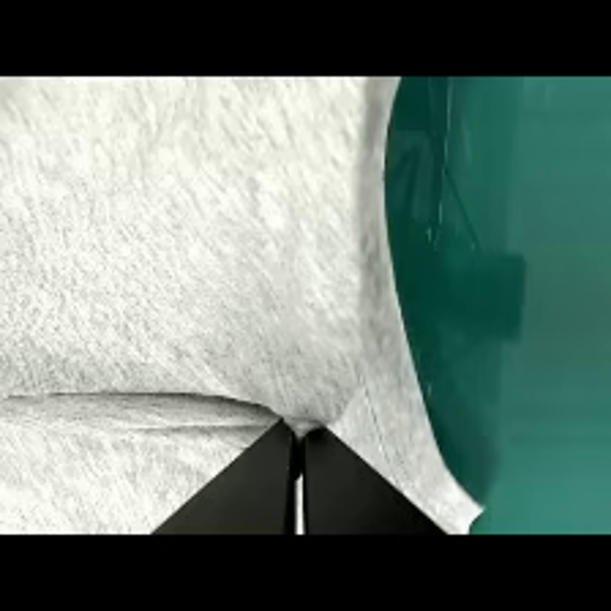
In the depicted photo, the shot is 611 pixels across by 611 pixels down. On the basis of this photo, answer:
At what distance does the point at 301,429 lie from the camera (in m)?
0.154

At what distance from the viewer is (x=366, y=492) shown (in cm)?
11.7

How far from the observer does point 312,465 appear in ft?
0.439

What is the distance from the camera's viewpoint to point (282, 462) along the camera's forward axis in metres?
0.134

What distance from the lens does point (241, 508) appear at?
0.112 metres

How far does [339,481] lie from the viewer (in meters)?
0.123

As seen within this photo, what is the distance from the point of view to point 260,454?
138mm

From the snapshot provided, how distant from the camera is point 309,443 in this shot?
145 millimetres

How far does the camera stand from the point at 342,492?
0.118 meters
